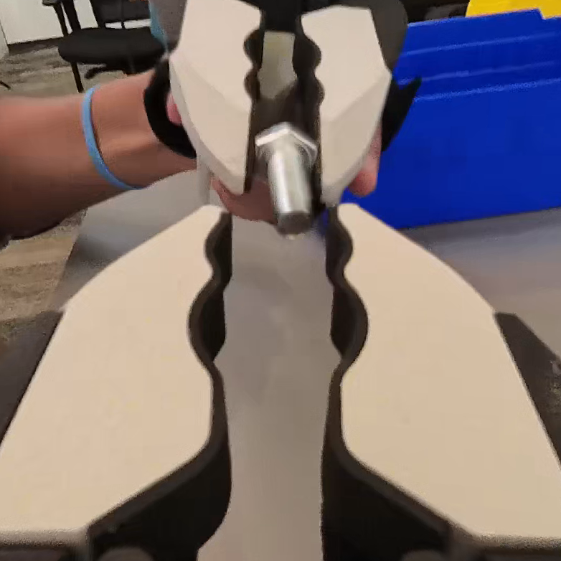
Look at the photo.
Which of the surface at x=87, y=272 and the surface at x=108, y=468 is the camera farther from?
The surface at x=87, y=272.

Estimate the true distance between the surface at x=519, y=245 and the surface at x=271, y=374. I need it in cm.
20.1 cm.

I'm trying to tell which is farther from the camera, the surface at x=519, y=245 or the surface at x=271, y=374.
The surface at x=519, y=245.

Say the depth of the surface at x=350, y=215. I need it in cm.
11.9 cm.

Which of these two is further from the camera: the surface at x=358, y=59, the surface at x=333, y=182?
The surface at x=358, y=59.

how far away is the surface at x=108, y=468 from the surface at x=333, y=182
I need it in cm.
10.5 cm.

